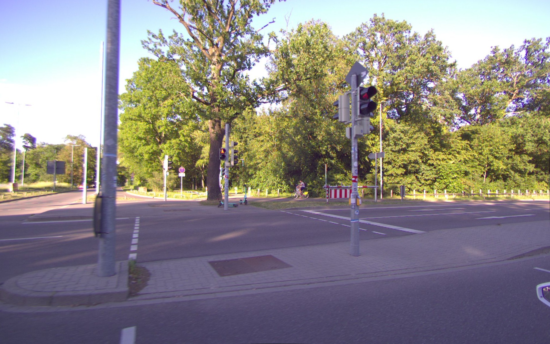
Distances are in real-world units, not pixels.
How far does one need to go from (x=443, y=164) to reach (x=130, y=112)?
4461 cm

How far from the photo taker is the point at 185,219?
10243 millimetres

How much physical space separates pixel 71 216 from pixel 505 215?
713 inches

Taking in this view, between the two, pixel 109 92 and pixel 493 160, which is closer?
pixel 109 92

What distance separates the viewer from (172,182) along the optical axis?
4410cm

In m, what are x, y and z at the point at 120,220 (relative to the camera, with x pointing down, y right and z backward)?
(1.51, -5.31, -9.57)

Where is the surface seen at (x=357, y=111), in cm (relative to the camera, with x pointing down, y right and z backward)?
(-115, 153, -538)

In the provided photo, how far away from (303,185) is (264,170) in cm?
1211

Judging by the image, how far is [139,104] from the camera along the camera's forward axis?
42.6m

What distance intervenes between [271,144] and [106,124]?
3560cm

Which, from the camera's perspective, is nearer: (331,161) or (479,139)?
(331,161)

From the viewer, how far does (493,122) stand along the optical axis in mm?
46434

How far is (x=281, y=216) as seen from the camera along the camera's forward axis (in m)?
11.3

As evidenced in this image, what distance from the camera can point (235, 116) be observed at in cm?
1822

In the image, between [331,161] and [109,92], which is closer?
[109,92]

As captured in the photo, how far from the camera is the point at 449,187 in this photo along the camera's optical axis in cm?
3467

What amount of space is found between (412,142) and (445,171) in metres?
5.23

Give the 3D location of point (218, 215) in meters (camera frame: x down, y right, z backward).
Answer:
(1.60, -2.32, -11.30)

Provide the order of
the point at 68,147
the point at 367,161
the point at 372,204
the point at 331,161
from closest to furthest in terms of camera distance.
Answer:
the point at 372,204 < the point at 331,161 < the point at 367,161 < the point at 68,147

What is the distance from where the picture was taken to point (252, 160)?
3963 centimetres

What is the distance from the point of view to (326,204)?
16071mm

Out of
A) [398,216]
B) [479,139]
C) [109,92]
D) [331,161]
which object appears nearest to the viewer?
[109,92]

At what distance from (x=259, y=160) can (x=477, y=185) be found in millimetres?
30035
